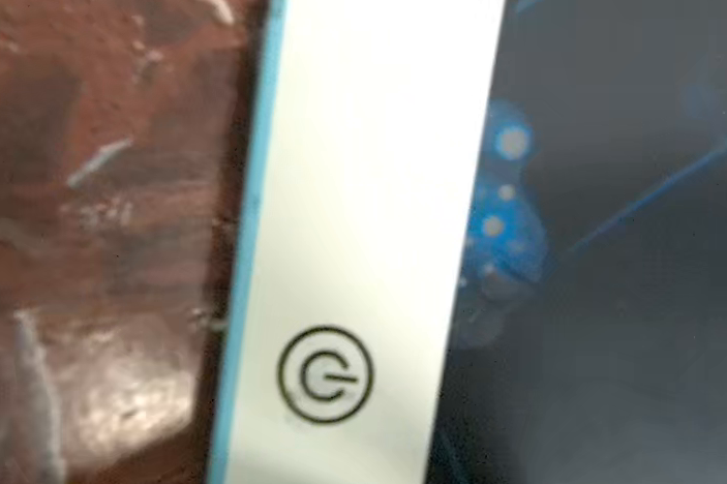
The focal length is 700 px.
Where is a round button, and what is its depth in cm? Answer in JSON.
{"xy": [327, 361], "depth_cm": 9.8}
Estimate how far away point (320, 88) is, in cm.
9.2
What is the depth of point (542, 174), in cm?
9.7
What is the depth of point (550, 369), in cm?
10.2
